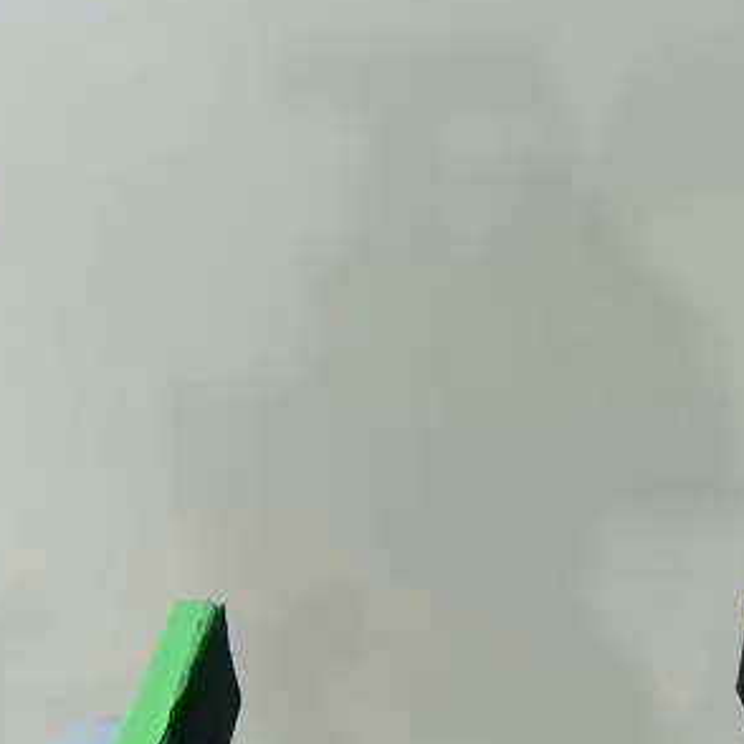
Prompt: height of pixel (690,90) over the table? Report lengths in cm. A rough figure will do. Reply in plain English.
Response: It's 0 centimetres up.

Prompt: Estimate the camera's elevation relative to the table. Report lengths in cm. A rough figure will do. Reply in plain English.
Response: The camera is at 26 centimetres.

